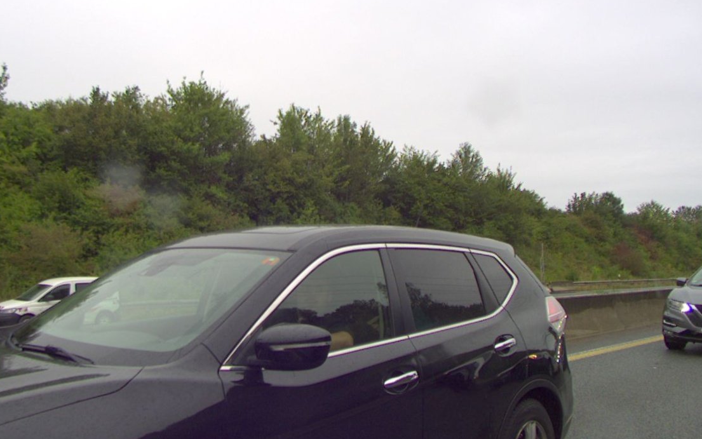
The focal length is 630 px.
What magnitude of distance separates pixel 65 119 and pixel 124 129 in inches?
265

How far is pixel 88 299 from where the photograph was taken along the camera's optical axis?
3.20 m

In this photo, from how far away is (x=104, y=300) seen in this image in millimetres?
3239

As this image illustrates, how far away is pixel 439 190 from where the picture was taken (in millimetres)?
55928

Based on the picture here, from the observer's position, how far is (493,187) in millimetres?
66153

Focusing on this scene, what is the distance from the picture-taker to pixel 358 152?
53.5 metres

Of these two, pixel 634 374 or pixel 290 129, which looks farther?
pixel 290 129

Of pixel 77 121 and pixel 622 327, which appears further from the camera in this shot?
pixel 77 121

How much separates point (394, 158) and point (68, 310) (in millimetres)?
58638

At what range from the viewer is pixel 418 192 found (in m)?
55.6

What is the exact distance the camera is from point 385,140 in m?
61.6

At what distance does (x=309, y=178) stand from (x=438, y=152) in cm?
1886

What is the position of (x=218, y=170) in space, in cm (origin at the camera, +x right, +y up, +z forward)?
(-863, 308, 4044)

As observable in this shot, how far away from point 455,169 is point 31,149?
38625 millimetres

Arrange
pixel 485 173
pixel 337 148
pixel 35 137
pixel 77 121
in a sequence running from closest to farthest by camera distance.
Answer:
pixel 35 137, pixel 77 121, pixel 337 148, pixel 485 173

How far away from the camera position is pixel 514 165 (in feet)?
227

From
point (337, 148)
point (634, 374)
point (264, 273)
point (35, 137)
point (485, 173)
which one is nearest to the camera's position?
point (264, 273)

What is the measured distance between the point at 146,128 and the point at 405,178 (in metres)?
26.8

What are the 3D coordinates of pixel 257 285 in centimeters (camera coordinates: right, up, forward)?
(-38, -26, 254)

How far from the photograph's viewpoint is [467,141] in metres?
63.5

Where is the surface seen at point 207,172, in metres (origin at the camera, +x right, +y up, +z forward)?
(-9.43, 2.98, 40.56)

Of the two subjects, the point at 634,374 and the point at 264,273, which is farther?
the point at 634,374

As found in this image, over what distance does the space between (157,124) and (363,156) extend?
846 inches
